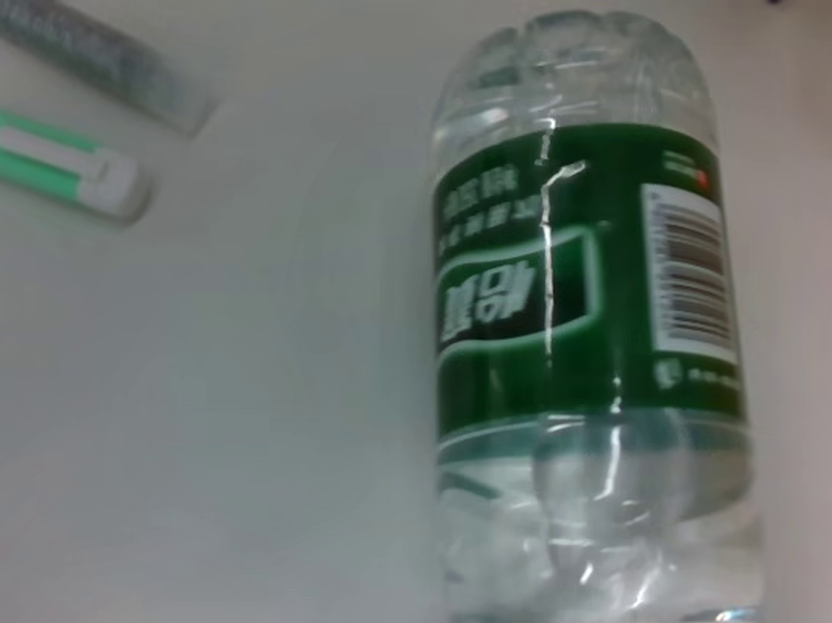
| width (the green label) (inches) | 2 |
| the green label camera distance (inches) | 6 |
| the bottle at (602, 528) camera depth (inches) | 6 |
